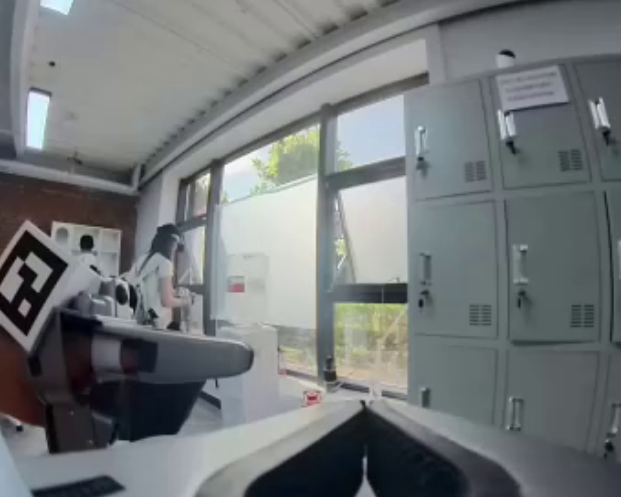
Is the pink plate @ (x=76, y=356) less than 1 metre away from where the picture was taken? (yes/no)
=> I can't find the pink plate in this picture.
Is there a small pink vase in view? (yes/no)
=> No.
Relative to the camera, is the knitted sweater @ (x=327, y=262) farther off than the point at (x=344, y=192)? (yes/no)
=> I can't tell, because I don't see any knitted sweater.
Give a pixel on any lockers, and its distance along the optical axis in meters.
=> (x=552, y=253), 0.57 metres
